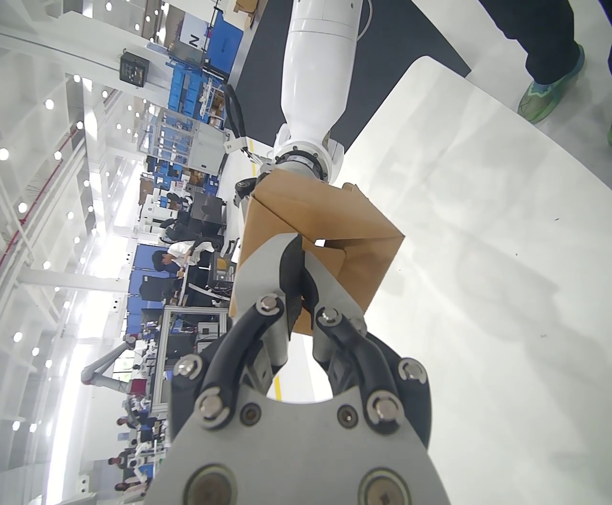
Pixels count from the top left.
Q1. Roughly how far is the carton near (315, 216) from the spot at pixel (114, 267) in the actual scene?
Options: 5286 mm | 7785 mm
A1. 7785 mm

Q2. Calculate the distance from the spot at pixel (252, 360) to the spot at pixel (479, 290).
Options: 332 mm | 687 mm | 160 mm | 1423 mm
A2. 332 mm

Q3. How far is the carton near (315, 216) from me, looking through this camera?
Options: 256 mm | 133 mm
A3. 133 mm

Q4. Camera distance of the spot at pixel (456, 219)?
Options: 693 mm | 1469 mm | 327 mm
A4. 327 mm

Q5. Depth to the spot at pixel (479, 290), please.
Options: 164 mm | 93 mm | 291 mm
A5. 291 mm

Q6. i need the depth for the spot at pixel (252, 360)
Options: 41 mm | 76 mm
A6. 76 mm

Q7. the depth at the spot at pixel (146, 295)?
Options: 2921 mm | 1980 mm | 1342 mm
A7. 2921 mm

Q8. Tell me the distance from the viewpoint to the spot at pixel (170, 124).
Options: 7048 mm | 4974 mm
A8. 4974 mm

